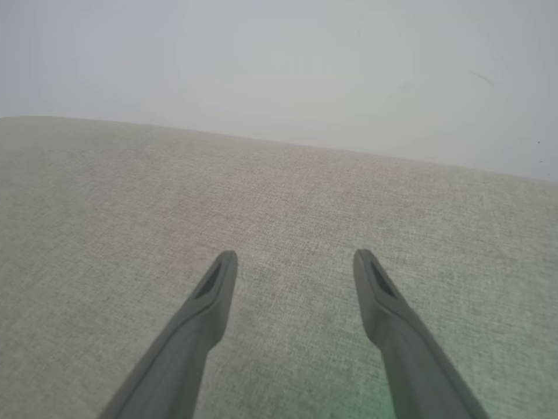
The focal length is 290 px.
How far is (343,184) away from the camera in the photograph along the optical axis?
20.0 centimetres

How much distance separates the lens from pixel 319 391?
10.7cm

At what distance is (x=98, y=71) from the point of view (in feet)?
1.52

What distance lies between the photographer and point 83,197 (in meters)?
0.21

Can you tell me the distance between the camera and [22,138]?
0.33m

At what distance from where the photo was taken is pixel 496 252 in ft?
0.48

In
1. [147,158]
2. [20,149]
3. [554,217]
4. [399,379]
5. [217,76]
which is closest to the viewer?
[399,379]

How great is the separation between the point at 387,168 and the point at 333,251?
0.10 meters

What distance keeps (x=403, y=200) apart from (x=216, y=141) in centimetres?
17.0

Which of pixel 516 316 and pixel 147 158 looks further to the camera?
pixel 147 158

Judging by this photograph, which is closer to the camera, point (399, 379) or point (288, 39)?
point (399, 379)

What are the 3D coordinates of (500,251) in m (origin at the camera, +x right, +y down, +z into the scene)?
(0.118, 0.022, 0.147)

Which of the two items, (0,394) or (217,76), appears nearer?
(0,394)

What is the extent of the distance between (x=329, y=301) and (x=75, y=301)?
0.425 ft

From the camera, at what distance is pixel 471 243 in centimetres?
15.2

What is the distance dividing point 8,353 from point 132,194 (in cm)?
11.2

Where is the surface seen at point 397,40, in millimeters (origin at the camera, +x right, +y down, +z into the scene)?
(123, -176, 290)

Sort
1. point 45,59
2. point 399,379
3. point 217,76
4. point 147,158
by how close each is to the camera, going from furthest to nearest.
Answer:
point 45,59 → point 217,76 → point 147,158 → point 399,379

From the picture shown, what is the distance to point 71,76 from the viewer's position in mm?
495

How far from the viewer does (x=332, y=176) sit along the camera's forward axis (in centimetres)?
21.0

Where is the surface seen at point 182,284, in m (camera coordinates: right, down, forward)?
(-0.049, 0.038, 0.147)

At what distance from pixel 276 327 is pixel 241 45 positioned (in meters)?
0.34

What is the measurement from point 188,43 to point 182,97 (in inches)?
3.11
